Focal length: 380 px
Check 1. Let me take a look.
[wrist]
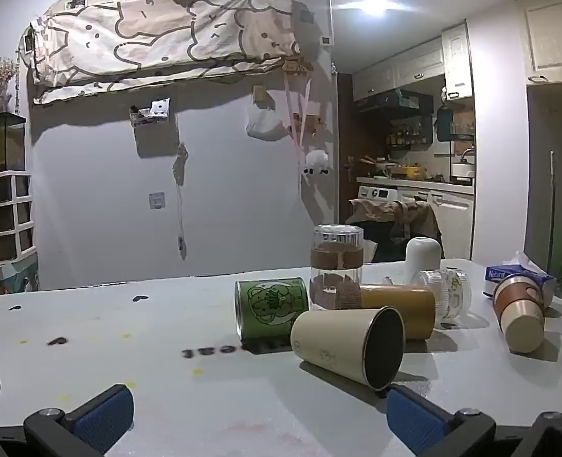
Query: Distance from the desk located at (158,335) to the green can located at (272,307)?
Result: 16.5 cm
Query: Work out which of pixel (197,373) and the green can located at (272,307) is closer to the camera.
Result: pixel (197,373)
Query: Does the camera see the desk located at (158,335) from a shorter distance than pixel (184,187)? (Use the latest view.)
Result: yep
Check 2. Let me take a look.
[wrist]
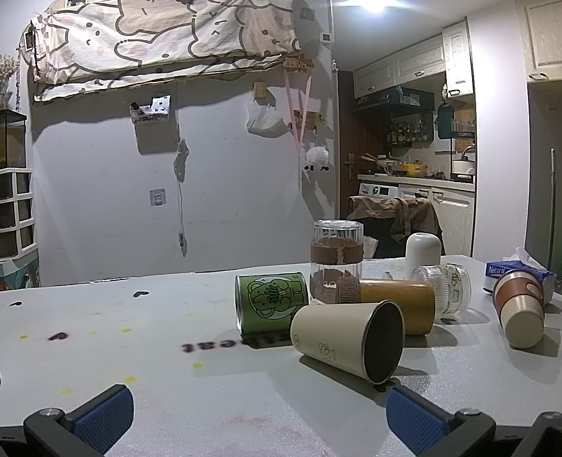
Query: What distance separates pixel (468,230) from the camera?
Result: 214.2 cm
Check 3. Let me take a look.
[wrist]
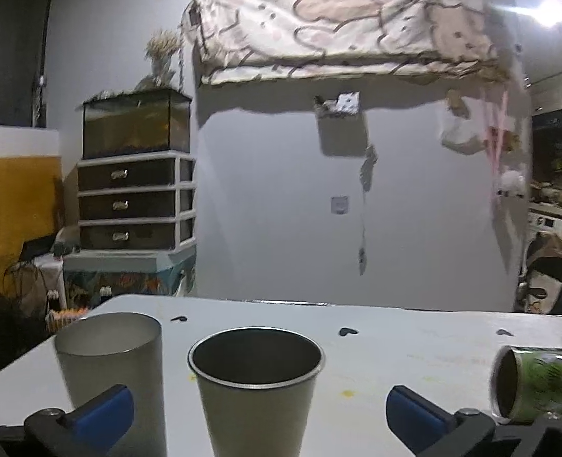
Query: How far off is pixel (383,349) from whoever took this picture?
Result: 45.9 cm
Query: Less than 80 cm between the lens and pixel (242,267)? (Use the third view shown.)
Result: nope
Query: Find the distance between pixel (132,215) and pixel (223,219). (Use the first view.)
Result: 32.4 cm
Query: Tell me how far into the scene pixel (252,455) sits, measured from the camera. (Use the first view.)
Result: 25.3 cm
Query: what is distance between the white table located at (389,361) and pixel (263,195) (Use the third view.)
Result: 86.1 cm
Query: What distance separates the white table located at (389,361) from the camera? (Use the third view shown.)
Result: 43.0 cm
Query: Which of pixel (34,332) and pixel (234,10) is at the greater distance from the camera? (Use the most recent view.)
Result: pixel (234,10)
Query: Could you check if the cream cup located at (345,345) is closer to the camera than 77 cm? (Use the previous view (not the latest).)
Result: yep
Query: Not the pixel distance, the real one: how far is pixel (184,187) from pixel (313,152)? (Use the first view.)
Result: 47.3 cm
